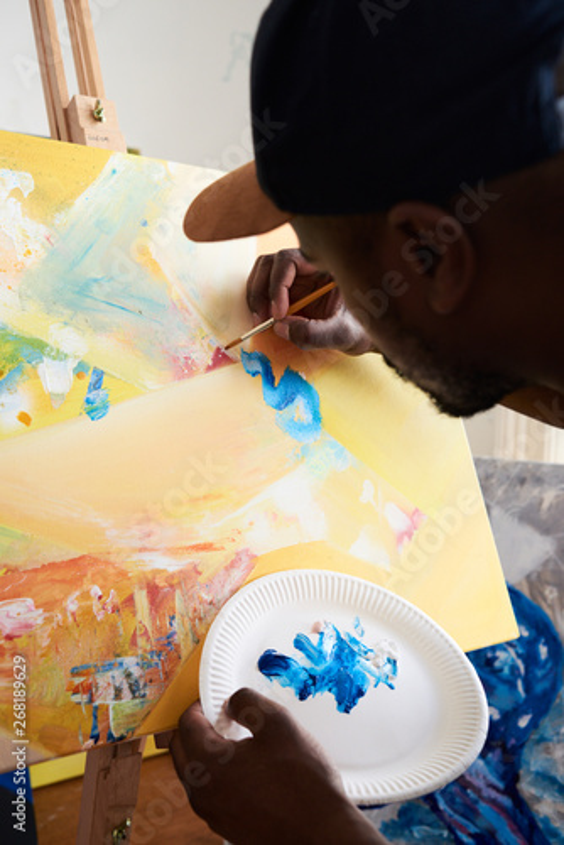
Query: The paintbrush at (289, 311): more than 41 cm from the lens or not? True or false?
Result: true
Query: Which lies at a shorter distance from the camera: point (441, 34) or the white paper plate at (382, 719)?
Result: point (441, 34)
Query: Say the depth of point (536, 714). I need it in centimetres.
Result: 111.7 cm
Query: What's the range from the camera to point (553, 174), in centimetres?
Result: 58.0 cm
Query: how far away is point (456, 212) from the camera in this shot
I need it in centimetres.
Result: 59.6 cm
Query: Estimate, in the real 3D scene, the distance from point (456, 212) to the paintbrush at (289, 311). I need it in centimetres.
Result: 35.7 cm
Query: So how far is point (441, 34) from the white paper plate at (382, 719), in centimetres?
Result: 51.2 cm
